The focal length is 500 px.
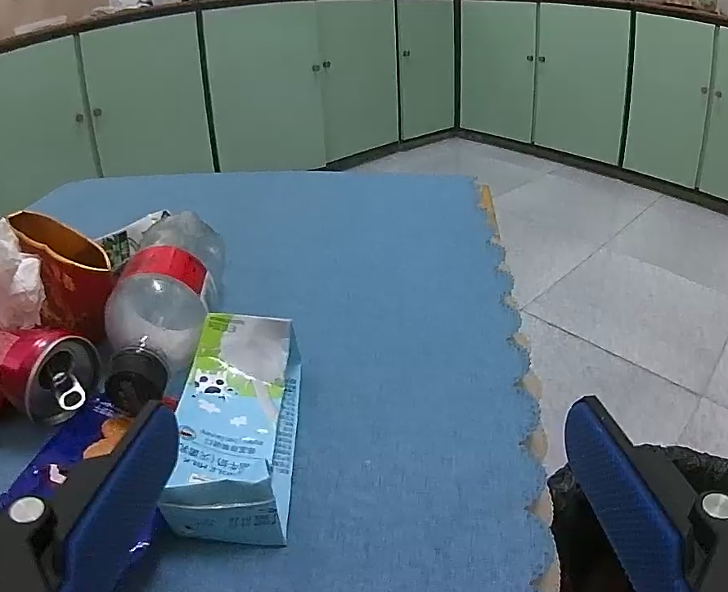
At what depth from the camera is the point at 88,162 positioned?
56.32 inches

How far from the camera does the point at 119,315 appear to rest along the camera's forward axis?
0.777 ft

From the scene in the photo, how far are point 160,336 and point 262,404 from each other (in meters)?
0.07

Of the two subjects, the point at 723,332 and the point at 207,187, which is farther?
the point at 723,332

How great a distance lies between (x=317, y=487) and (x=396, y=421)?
52 millimetres

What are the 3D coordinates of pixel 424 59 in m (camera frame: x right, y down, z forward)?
(0.289, -1.137, 2.223)

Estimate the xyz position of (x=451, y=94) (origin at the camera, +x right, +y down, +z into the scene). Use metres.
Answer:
(0.455, -1.046, 2.447)

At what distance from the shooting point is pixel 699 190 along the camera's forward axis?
1697 millimetres

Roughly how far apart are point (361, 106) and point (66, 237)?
78.58 inches

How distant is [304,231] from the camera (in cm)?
42.7

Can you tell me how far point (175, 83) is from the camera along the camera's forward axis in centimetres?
151.4

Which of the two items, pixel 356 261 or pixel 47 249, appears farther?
pixel 356 261

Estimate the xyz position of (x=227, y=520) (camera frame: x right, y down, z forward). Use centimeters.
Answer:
(-5.2, 8.6, 17.4)

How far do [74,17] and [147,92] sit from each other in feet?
1.40

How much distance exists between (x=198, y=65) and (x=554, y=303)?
137.5 centimetres

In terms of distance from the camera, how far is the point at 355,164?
218.6cm

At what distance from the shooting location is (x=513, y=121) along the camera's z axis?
7.494 ft

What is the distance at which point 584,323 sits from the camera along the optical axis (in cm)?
114.2

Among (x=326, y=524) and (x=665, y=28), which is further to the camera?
(x=665, y=28)

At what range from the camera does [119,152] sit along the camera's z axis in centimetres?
149.1

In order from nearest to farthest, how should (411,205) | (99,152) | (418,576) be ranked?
1. (418,576)
2. (411,205)
3. (99,152)

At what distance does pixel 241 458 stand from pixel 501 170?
2106 millimetres

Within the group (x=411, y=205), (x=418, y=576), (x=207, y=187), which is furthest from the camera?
(x=207, y=187)
